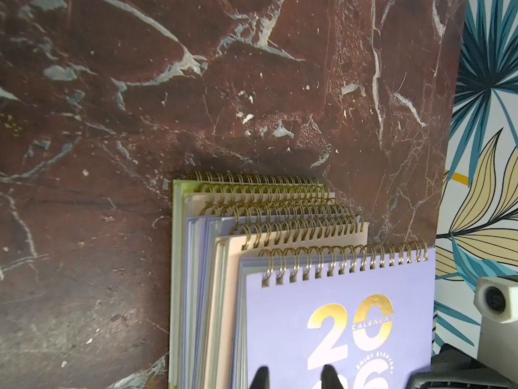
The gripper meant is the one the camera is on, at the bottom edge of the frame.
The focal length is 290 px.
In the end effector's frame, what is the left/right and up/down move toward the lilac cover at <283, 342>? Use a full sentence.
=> The sideways and vertical offset from the gripper's axis to the lilac cover at <283, 342> is 0.7 cm left and 5.2 cm down.
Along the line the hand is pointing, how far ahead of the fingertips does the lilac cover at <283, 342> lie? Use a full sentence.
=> Only counting the approach direction, the lilac cover at <283, 342> is forward of the fingertip plane by 5.7 cm.
